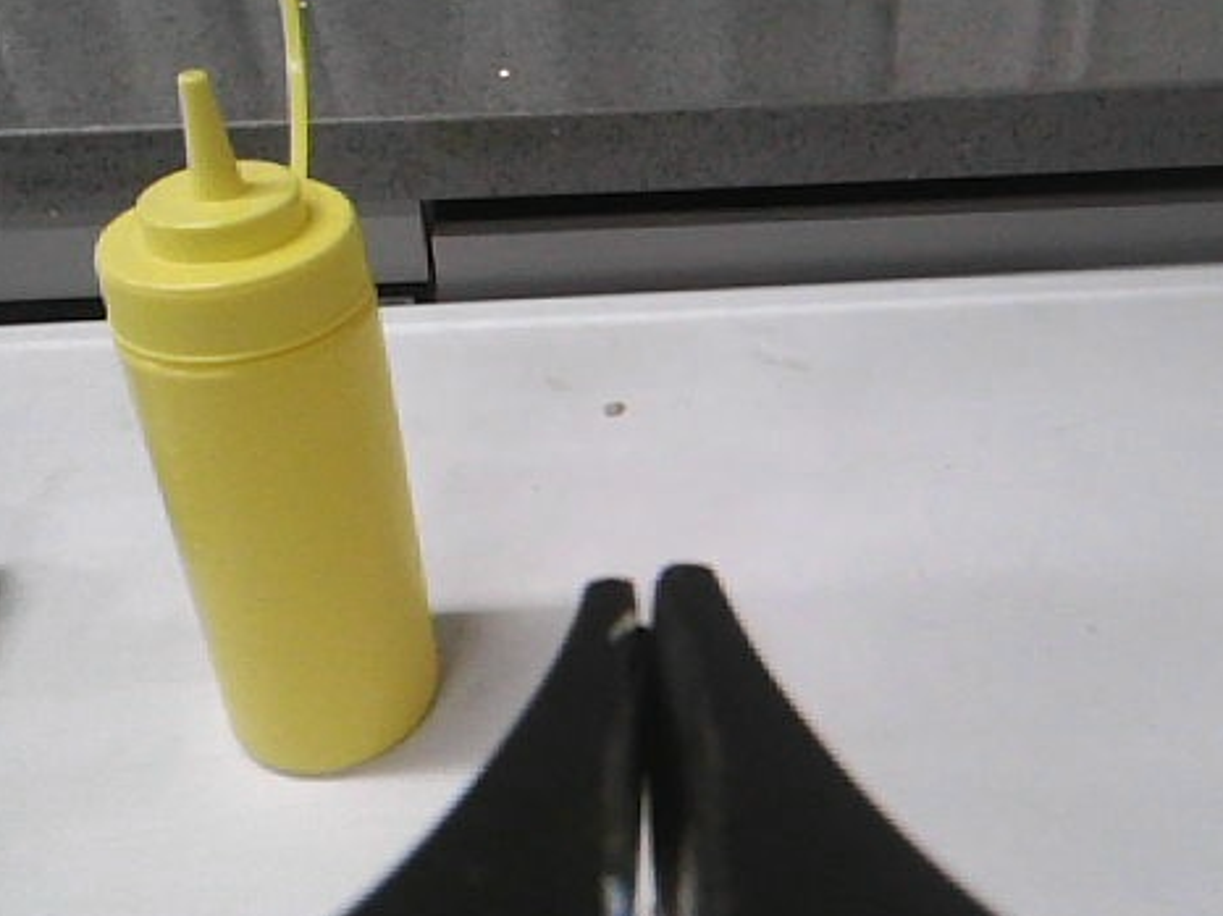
Input: How wide must the gripper open to fit around the bottle? I need it in mm.
Output: 59
Input: Camera distance of the bottle? I need it in mm.
Output: 296
